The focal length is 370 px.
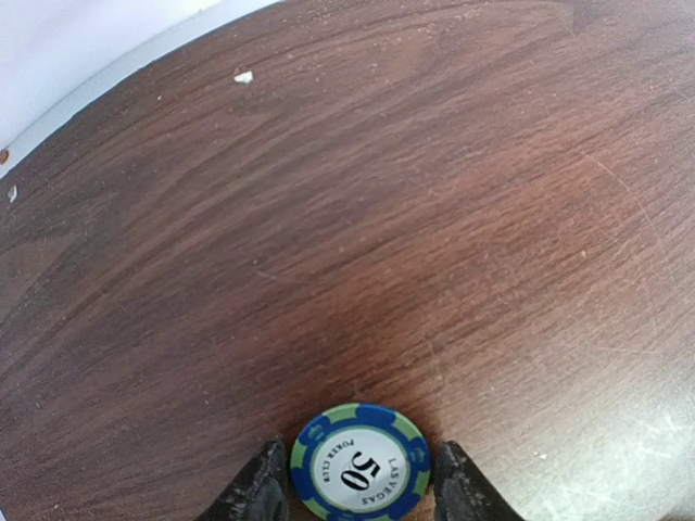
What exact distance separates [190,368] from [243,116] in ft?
0.268

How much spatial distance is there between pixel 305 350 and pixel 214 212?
0.050 metres

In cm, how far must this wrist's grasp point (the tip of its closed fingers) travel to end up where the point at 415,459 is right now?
1.5

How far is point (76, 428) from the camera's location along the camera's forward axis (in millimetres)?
97

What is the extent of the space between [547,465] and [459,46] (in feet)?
0.478

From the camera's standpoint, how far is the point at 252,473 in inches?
2.84

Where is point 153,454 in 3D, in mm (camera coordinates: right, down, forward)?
(-66, 59, 96)

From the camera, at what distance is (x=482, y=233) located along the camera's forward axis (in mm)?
103

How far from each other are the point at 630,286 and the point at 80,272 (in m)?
0.190

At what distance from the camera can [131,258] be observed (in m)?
0.104

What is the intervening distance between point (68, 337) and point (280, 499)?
0.094m

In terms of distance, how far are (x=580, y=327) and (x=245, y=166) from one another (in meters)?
0.116

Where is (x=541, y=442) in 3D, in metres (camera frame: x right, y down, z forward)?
(0.057, 0.053, 0.095)

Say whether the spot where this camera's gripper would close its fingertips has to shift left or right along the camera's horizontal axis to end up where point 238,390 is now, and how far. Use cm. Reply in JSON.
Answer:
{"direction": "left", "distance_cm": 3.6}

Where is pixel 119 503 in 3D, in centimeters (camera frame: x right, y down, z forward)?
(-8.5, 8.2, 9.3)

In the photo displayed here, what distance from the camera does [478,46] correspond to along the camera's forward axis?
11.2cm

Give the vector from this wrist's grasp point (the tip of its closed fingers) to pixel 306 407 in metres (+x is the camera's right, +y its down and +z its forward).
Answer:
(-0.015, -0.015, 0.005)

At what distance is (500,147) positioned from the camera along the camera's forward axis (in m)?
0.106

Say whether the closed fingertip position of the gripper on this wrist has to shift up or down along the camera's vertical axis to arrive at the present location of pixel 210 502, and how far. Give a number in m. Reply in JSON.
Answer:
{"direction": "down", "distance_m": 0.020}

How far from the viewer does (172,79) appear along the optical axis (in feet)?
0.370

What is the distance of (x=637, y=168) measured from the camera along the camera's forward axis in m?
0.105

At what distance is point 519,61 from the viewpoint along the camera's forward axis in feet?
0.364
